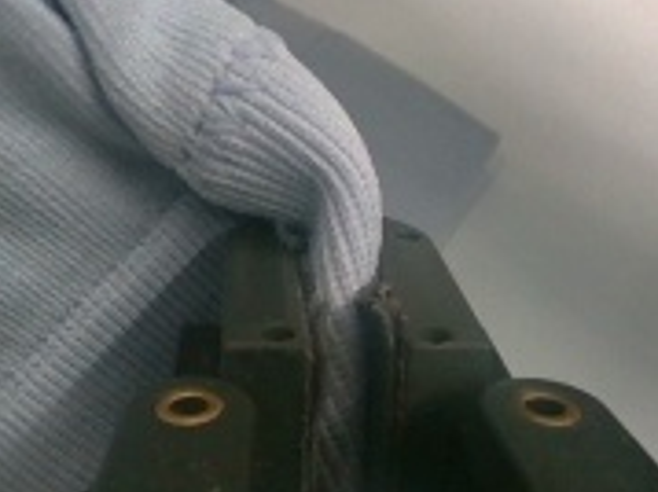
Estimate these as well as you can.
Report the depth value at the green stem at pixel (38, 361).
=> I can't see the green stem here.
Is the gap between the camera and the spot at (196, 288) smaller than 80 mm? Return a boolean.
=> false
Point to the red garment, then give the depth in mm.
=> I can't answer that: there isn't a red garment in the photo.
